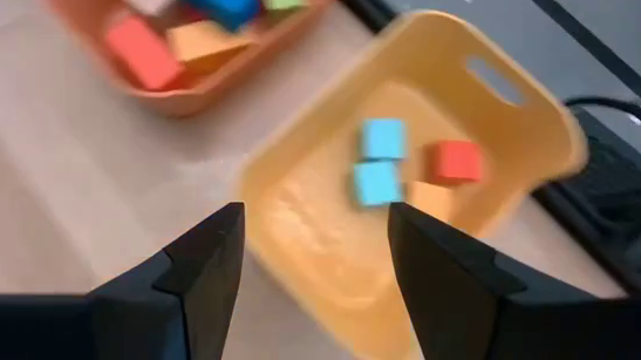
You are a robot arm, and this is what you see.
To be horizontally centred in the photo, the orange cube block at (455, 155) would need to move left.
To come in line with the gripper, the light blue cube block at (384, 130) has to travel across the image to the left.
